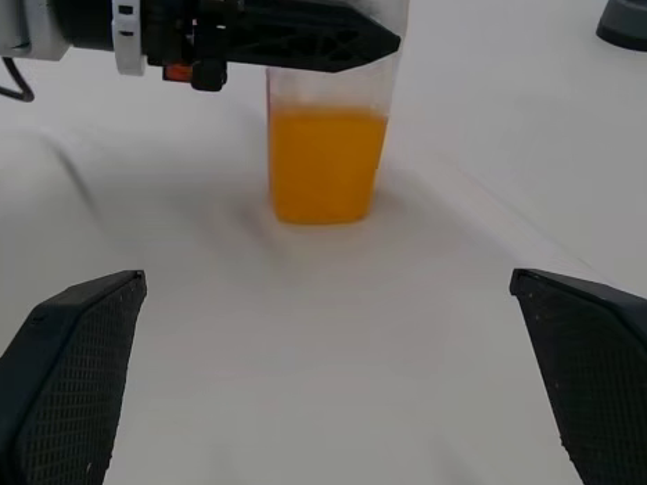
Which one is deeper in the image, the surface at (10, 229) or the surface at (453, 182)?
the surface at (453, 182)

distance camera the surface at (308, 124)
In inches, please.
about 10.1 inches

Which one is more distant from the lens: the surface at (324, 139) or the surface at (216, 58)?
the surface at (324, 139)

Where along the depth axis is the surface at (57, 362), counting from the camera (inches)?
about 2.5 inches

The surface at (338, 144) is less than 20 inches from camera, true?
yep

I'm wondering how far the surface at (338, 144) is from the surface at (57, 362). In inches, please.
about 8.4 inches

